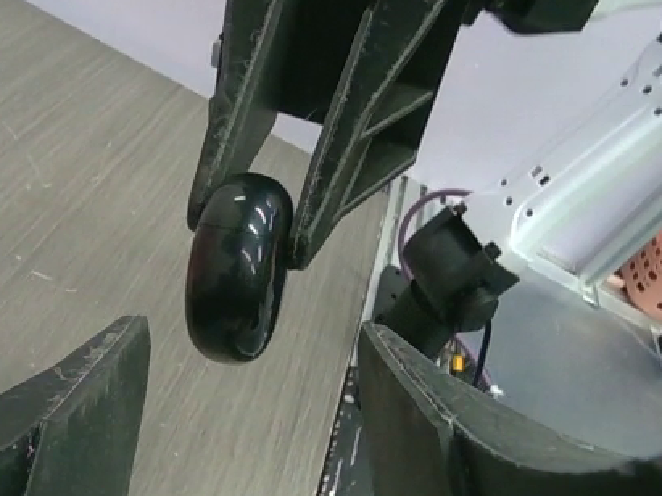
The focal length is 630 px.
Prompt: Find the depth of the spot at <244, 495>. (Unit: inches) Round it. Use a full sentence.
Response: In camera coordinates, the spot at <244, 495> has a depth of 17 inches.

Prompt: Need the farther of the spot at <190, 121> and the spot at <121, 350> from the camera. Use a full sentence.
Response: Of the spot at <190, 121> and the spot at <121, 350>, the camera is farther from the spot at <190, 121>.

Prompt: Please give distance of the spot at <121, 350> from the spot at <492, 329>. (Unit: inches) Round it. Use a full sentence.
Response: The Euclidean distance from the spot at <121, 350> to the spot at <492, 329> measures 23 inches.

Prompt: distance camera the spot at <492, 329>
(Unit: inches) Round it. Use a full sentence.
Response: From the viewpoint of this photo, the spot at <492, 329> is 26 inches away.

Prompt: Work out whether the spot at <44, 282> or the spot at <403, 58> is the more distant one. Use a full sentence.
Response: Between the spot at <44, 282> and the spot at <403, 58>, the more distant from the lens is the spot at <44, 282>.

